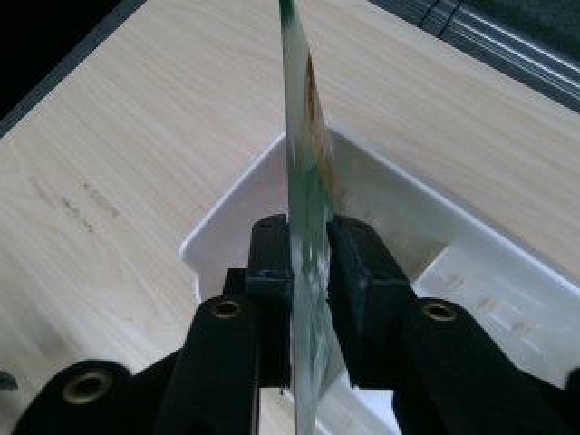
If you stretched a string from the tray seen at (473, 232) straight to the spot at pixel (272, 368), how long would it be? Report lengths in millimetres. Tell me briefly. Somewhere around 182 millimeters.
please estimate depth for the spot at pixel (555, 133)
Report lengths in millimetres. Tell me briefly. The spot at pixel (555, 133) sits about 322 millimeters away.
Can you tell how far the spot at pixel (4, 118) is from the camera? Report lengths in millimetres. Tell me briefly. Maybe 1061 millimeters.
